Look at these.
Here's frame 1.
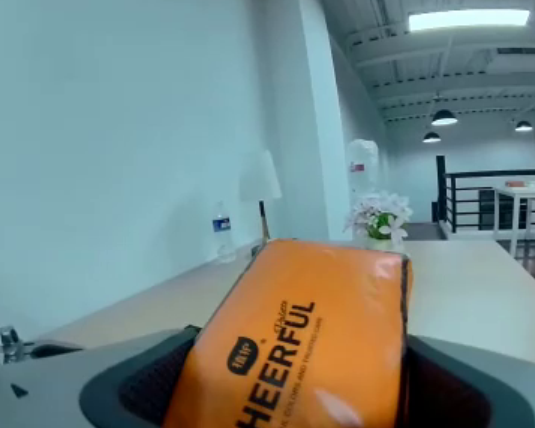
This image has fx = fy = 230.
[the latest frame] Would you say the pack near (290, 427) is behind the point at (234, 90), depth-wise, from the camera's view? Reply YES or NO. NO
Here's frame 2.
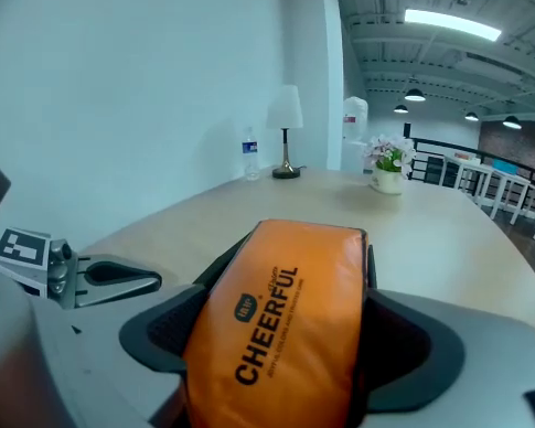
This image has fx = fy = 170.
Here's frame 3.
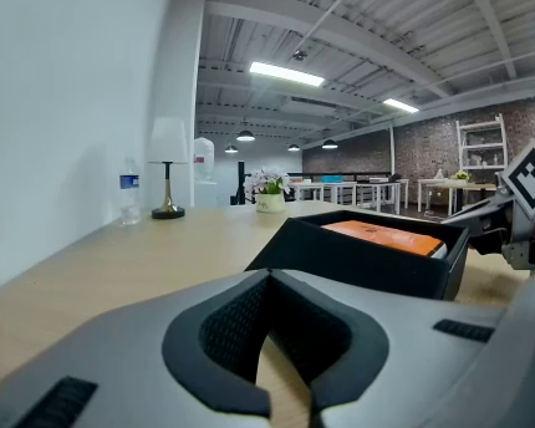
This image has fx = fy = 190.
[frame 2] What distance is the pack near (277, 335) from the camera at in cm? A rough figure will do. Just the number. 8
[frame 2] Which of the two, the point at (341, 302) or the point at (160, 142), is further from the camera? point at (160, 142)
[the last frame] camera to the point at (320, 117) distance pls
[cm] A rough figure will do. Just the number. 427
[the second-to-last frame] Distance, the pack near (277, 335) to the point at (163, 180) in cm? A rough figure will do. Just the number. 58
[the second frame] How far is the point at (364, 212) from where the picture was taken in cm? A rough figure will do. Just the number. 38
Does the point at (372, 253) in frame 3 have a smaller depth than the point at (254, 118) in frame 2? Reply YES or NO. YES
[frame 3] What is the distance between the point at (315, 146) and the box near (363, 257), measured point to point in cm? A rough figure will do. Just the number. 493
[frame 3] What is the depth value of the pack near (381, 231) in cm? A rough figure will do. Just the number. 21
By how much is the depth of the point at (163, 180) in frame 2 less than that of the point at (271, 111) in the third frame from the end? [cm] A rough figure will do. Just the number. 76
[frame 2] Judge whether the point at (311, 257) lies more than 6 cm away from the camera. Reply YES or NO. YES
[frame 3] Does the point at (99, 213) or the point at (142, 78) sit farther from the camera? point at (142, 78)
